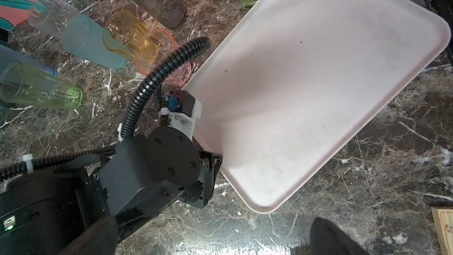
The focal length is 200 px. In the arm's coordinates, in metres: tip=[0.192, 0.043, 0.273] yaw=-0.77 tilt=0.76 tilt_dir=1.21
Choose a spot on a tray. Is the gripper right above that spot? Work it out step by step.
Tray: at (333, 43)
Going straight down, the gripper lands at: (269, 181)
Offset right in the image: about 0.116 m
Offset up in the image: about 0.215 m
Image right, in the arm's axes = (cos(yaw), sin(yaw)) = (cos(-0.77), sin(-0.77)) = (0.718, -0.696)
Image up, in the arm's axes = (-sin(yaw), cos(yaw)) = (0.696, 0.718)
Move = offset right * image right + offset up * image up = 0.116 * (0.718, -0.696) + 0.215 * (0.696, 0.718) = (0.233, 0.074) m
Goal = tip + move = (0.192, 0.043) + (0.233, 0.074) = (0.425, 0.117) m
Distance to move = sqrt(0.233^2 + 0.074^2) = 0.244 m
Lined up (within 0.02 m)? 0.244 >= 0.02, so no
